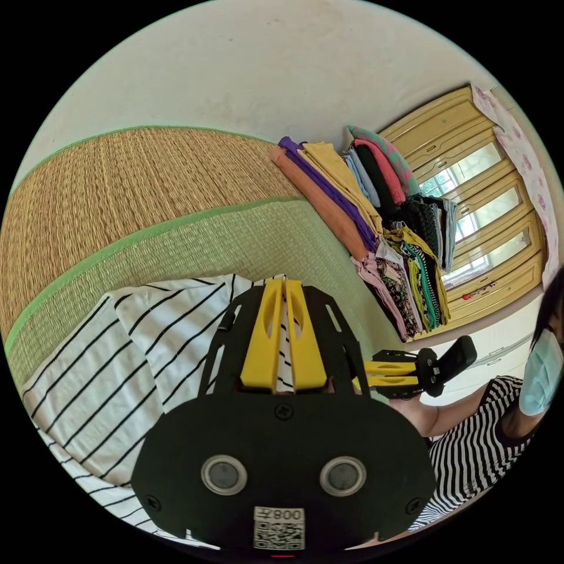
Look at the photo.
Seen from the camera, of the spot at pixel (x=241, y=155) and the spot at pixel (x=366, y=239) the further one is the spot at pixel (x=366, y=239).
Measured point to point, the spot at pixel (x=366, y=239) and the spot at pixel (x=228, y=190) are 49.7 centimetres apart.
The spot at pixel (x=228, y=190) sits 36.1 centimetres from the camera.
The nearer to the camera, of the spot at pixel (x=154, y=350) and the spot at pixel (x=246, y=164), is the spot at pixel (x=154, y=350).
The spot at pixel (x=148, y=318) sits 17.8 centimetres from the camera.
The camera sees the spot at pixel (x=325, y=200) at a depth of 56.1 centimetres.
